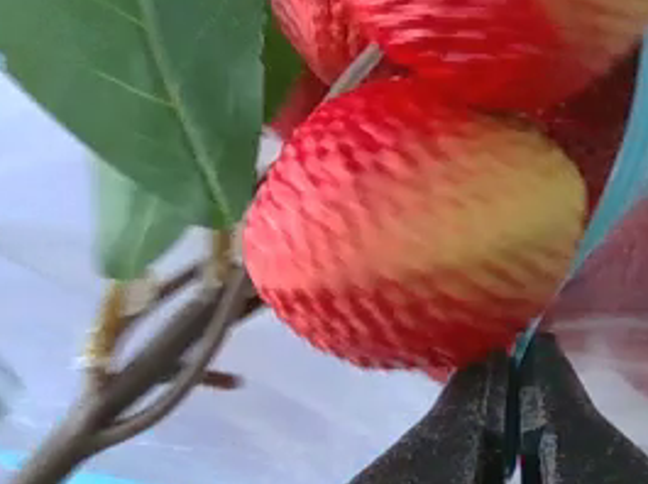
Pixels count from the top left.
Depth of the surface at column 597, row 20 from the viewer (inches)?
around 4.3in
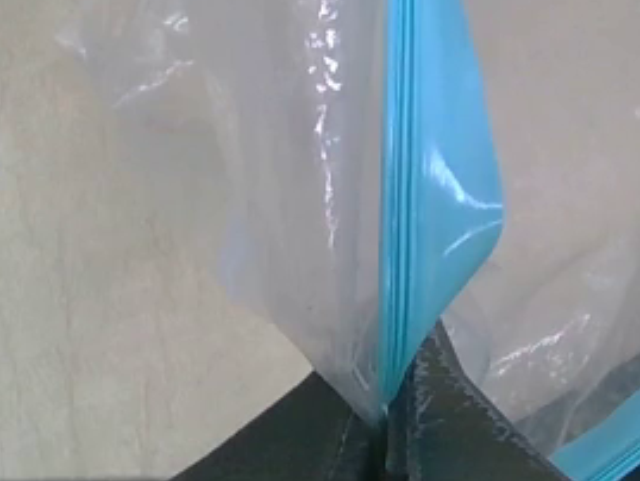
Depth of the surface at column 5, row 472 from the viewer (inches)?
around 13.3in
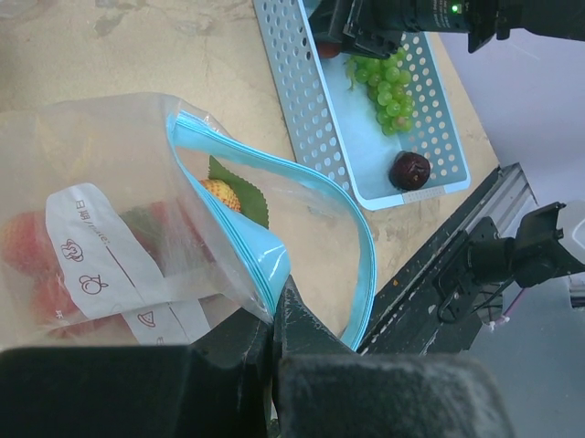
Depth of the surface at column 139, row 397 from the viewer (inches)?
around 1.2in
